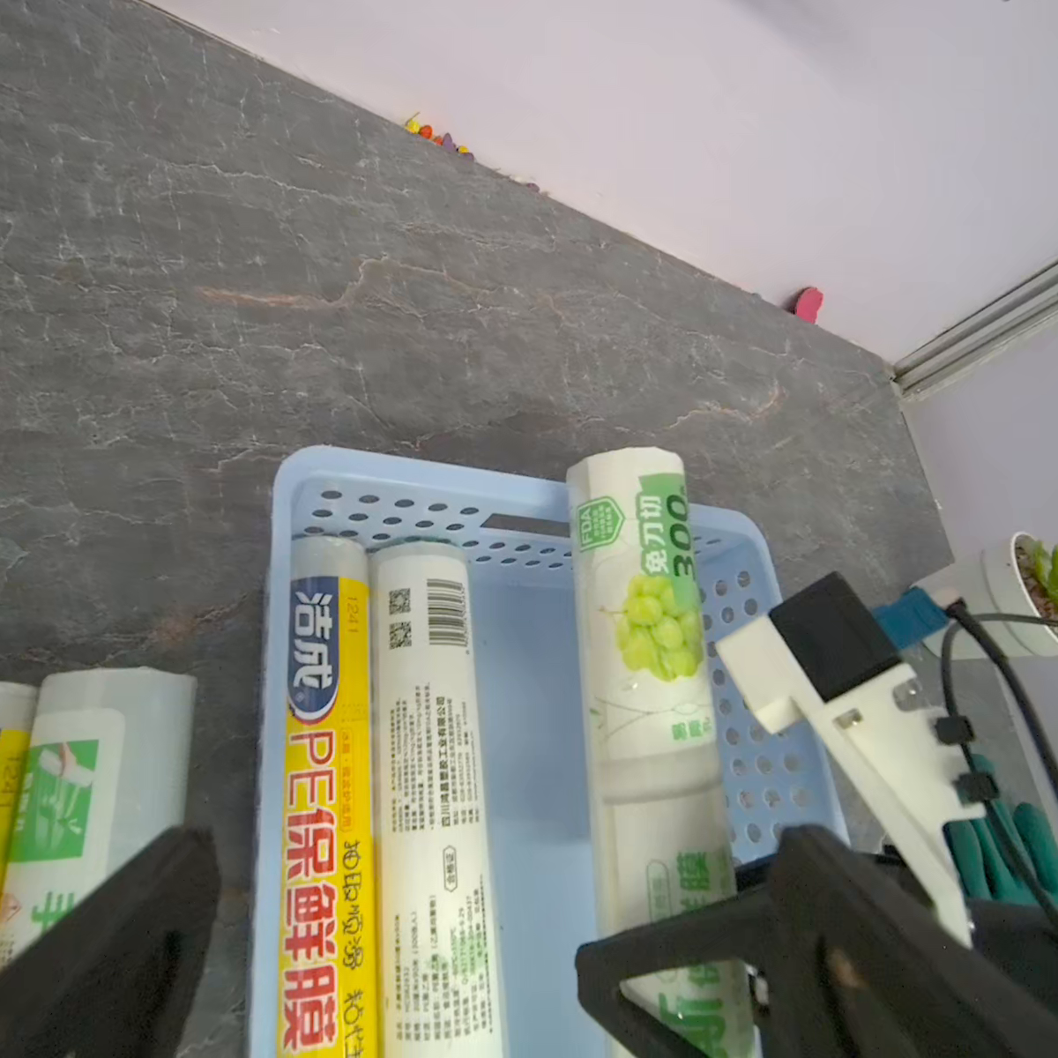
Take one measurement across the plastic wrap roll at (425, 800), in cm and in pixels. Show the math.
Physical size ≈ 4.0 cm
Endpoints: (380, 802), (485, 799)
Size in the image = √((485 − 380)² + (802 − 799)²) = 105 px
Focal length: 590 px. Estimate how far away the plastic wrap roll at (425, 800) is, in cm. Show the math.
Distance from the camera = focal length × physical size / size in the image = 590 × 4.0 / 105 = 22.5 cm
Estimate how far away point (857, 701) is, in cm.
16.9
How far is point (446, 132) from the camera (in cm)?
47.4
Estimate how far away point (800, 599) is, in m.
0.18
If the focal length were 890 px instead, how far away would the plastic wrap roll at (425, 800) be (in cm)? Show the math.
Distance from the camera = focal length × physical size / size in the image = 890 × 4.0 / 105 = 33.9 cm
